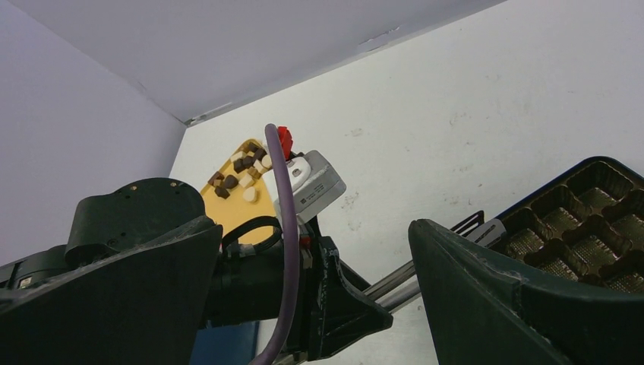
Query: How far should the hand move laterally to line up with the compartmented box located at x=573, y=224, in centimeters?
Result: Right by 28.6 cm
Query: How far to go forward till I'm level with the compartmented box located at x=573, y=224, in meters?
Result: Approximately 0.115 m
